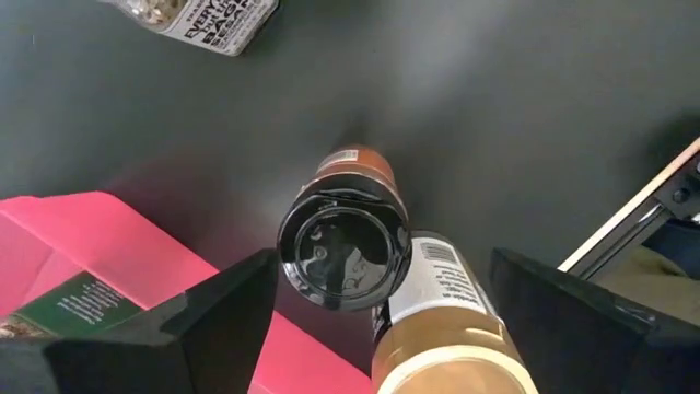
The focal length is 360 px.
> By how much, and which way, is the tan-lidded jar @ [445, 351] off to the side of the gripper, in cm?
That's 2.0 centimetres right.
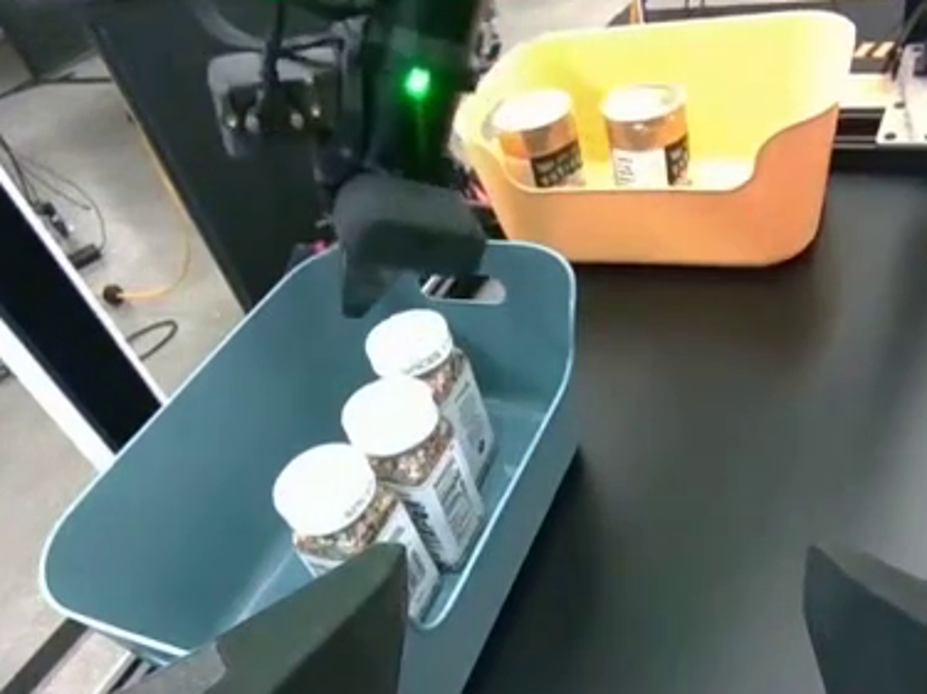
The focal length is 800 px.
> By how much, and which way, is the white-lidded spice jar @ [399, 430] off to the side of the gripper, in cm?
That's 7.7 centimetres left.
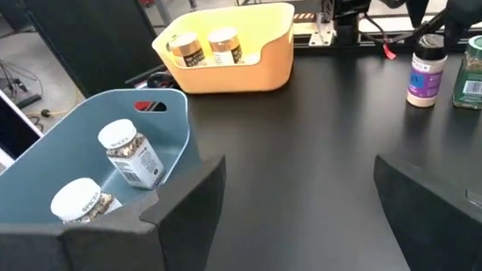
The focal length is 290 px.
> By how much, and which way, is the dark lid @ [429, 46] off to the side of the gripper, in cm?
That's 21.6 centimetres right.
